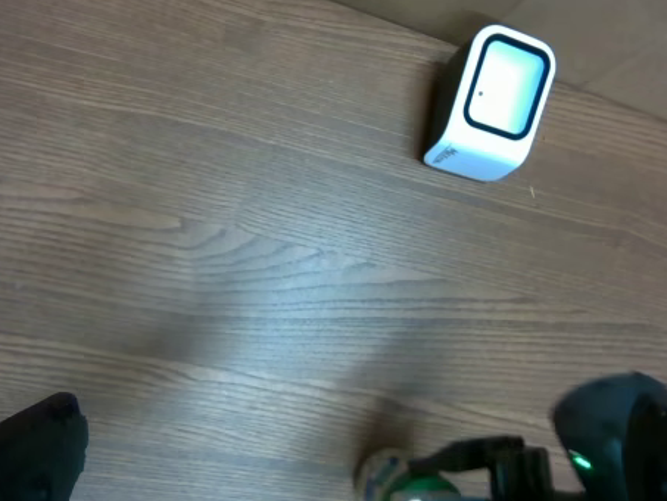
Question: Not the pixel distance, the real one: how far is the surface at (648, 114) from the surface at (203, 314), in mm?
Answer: Approximately 583 mm

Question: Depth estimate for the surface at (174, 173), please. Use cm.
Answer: Approximately 43 cm

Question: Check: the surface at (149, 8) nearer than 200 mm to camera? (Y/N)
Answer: N

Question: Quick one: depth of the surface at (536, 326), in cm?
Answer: Approximately 52 cm

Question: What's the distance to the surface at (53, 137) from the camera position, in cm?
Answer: Approximately 40 cm

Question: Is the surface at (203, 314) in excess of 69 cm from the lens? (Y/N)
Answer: N

